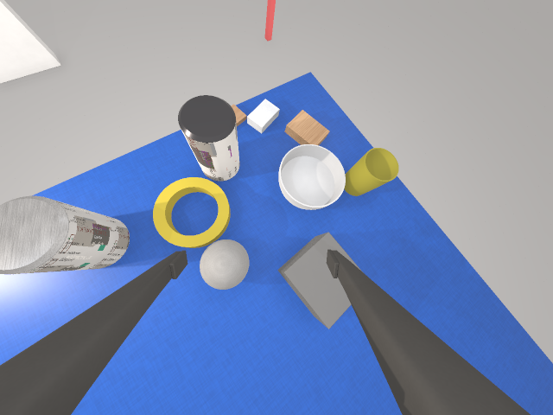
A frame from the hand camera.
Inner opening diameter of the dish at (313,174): 111 millimeters
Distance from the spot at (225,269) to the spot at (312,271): 113 millimeters
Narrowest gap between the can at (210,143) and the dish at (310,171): 68 millimeters
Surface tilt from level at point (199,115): 0°
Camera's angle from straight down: 17°
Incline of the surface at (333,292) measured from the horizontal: 0°
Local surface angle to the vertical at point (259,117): 90°
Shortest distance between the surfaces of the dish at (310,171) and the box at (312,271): 43 millimeters
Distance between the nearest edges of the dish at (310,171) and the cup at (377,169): 10 millimeters
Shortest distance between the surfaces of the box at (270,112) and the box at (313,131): 31 millimeters
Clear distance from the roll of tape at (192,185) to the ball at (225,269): 8 millimeters
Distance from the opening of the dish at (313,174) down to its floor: 30 millimeters
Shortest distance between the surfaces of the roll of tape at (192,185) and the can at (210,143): 9 millimeters
